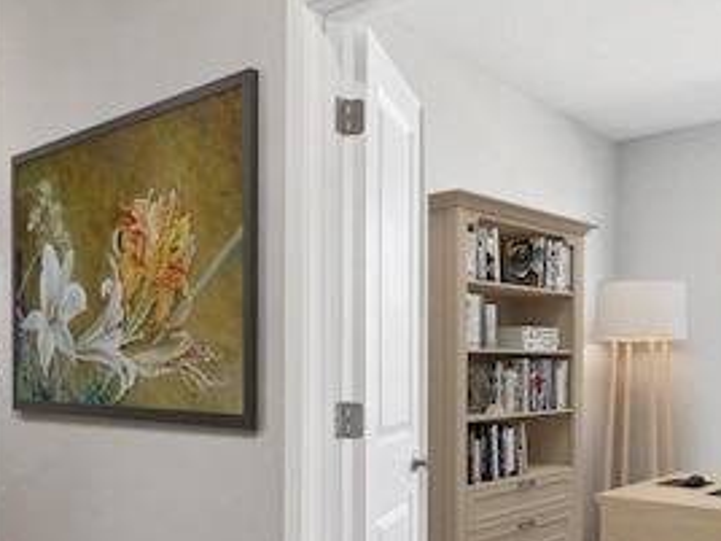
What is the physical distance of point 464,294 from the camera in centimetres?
334

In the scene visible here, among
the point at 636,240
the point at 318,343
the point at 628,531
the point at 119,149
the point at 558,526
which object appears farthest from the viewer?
the point at 636,240

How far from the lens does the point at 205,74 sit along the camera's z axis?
7.06 feet

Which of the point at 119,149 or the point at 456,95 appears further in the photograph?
the point at 456,95

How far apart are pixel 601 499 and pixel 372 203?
1657mm

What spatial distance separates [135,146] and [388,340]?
2.91 feet

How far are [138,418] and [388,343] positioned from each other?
72cm

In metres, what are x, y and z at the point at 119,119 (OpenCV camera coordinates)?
(-0.68, -0.42, 2.35)

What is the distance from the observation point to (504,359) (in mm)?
3891

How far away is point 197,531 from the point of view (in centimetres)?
203

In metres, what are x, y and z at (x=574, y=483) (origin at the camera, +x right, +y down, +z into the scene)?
(0.99, 1.01, 3.89)

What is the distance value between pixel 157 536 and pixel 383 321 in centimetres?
84

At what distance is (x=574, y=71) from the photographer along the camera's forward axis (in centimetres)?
436

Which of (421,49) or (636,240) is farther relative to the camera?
(636,240)

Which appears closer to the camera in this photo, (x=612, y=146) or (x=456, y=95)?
(x=456, y=95)

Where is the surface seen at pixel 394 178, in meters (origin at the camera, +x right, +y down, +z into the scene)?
(0.08, -0.23, 2.21)

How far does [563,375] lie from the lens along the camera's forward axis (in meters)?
4.06

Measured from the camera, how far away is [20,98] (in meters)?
2.81

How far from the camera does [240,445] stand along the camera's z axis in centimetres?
195

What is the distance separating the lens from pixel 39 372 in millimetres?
2569

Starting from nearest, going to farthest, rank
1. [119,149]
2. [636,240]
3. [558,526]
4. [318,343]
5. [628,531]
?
1. [318,343]
2. [119,149]
3. [628,531]
4. [558,526]
5. [636,240]

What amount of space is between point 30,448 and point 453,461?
63.0 inches

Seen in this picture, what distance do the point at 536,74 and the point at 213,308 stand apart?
9.38ft
